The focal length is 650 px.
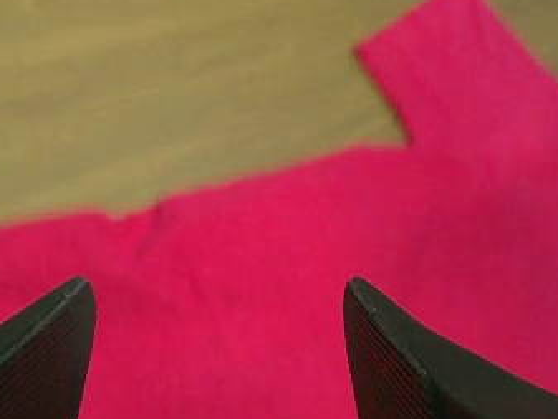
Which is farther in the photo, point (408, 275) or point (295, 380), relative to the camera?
point (408, 275)

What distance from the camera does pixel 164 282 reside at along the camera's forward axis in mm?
350

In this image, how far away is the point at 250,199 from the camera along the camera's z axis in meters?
0.398

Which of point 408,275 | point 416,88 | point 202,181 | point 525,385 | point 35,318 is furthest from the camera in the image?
point 416,88

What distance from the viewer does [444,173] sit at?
1.572 ft

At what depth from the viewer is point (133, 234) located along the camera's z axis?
355mm

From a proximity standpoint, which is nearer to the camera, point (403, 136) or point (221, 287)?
point (221, 287)

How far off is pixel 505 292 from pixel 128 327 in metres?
0.265

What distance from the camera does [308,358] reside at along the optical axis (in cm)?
36.5

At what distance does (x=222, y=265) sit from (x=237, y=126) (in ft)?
0.324

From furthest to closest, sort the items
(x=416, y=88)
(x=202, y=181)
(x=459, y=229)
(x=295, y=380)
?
(x=416, y=88) → (x=459, y=229) → (x=202, y=181) → (x=295, y=380)

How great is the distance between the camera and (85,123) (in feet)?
1.220

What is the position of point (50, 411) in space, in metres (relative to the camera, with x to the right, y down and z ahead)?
(-0.040, 0.036, 0.111)

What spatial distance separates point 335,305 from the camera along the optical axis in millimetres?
389

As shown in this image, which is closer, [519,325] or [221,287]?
[221,287]

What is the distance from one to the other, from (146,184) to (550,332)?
0.971 ft

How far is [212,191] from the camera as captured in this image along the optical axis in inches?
15.32

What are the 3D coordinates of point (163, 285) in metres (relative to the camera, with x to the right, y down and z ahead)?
(-0.063, 0.041, 0.349)

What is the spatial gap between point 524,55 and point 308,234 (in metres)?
0.308

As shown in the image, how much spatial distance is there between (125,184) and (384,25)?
26.7 centimetres

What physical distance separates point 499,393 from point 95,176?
1.019ft

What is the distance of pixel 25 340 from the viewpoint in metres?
0.101

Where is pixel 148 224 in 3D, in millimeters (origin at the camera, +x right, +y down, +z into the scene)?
(-74, 8, 361)
